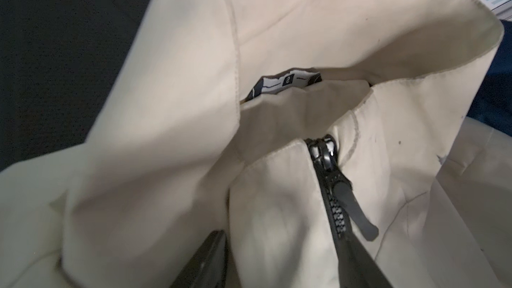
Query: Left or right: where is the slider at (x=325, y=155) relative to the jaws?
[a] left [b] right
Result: [b]
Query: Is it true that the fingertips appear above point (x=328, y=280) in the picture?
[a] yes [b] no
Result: [a]
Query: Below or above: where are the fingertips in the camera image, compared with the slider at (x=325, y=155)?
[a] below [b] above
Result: [a]
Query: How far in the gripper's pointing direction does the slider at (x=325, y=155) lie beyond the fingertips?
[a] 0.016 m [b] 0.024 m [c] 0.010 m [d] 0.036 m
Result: [d]
